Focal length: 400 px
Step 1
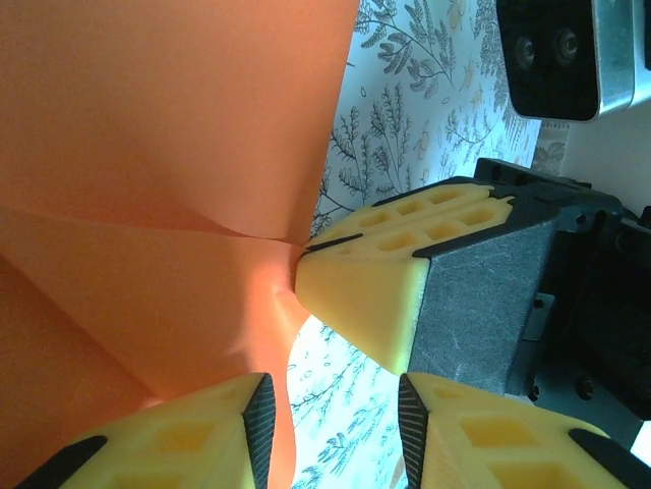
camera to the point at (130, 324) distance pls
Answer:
From the lens, the point at (130, 324) is about 3 inches away.
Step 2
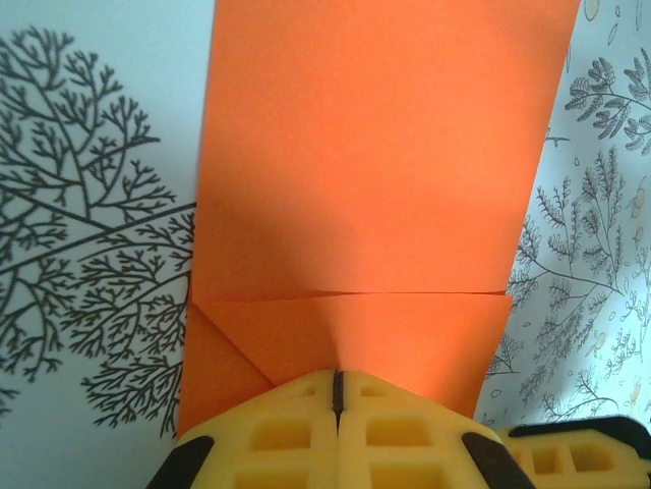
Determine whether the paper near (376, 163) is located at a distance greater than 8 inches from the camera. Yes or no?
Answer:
no
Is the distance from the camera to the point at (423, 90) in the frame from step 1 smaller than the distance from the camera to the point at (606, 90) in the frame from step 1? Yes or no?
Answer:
no
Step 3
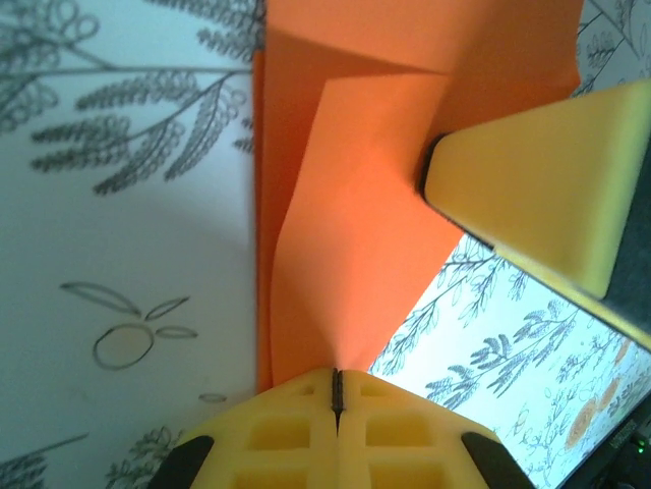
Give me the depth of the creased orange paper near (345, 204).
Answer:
In this image, the depth of the creased orange paper near (345, 204) is roughly 3 inches.
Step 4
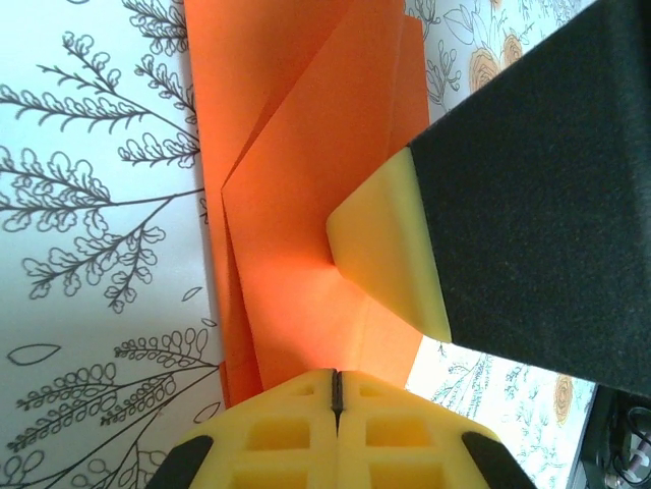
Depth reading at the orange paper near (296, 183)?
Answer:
The depth of the orange paper near (296, 183) is 4 inches.
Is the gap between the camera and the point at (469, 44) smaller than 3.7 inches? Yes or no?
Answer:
no
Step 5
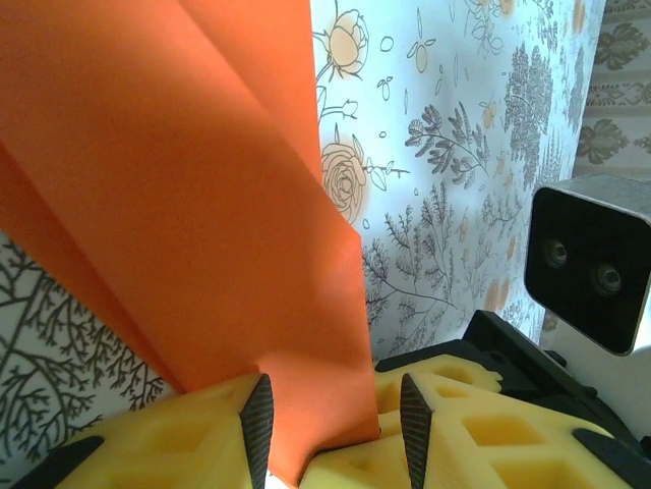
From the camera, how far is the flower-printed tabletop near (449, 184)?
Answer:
Looking through the camera, the flower-printed tabletop near (449, 184) is about 7 inches away.
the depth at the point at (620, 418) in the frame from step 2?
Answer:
The distance from the camera to the point at (620, 418) in the frame from step 2 comes out to 5 inches.
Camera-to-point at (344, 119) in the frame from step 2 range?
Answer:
The point at (344, 119) in the frame from step 2 is at a depth of 3 inches.
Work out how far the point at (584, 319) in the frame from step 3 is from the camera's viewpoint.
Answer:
Looking through the camera, the point at (584, 319) in the frame from step 3 is about 8 inches away.
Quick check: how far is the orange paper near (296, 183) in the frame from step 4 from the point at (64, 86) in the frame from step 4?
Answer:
In the real scene, the orange paper near (296, 183) in the frame from step 4 and the point at (64, 86) in the frame from step 4 are separated by 2 inches, point to point.
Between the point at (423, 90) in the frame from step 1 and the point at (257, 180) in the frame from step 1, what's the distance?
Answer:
Measured in 3D, the distance from the point at (423, 90) in the frame from step 1 to the point at (257, 180) in the frame from step 1 is 4 inches.
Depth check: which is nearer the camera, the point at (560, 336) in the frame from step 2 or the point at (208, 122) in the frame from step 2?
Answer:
The nearer to the camera, of the point at (560, 336) in the frame from step 2 and the point at (208, 122) in the frame from step 2, is the point at (208, 122) in the frame from step 2.
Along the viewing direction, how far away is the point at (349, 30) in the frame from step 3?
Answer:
Measured from the camera, the point at (349, 30) in the frame from step 3 is 3 inches away.
